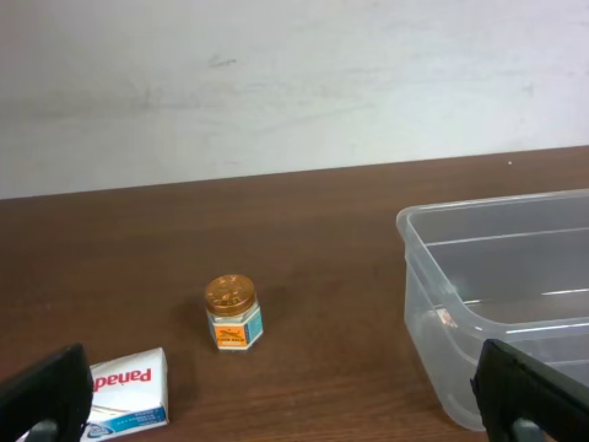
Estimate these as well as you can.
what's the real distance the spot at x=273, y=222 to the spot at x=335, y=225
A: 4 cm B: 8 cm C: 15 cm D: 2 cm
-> B
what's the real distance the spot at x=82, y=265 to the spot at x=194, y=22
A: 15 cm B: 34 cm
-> B
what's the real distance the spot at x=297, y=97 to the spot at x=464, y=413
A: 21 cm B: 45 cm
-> B
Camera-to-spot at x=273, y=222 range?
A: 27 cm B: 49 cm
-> B
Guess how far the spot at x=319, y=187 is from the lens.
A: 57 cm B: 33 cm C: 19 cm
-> A
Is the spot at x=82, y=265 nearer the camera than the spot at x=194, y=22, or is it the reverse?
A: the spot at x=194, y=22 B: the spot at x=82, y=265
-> B
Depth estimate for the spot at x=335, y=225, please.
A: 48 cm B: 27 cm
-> A
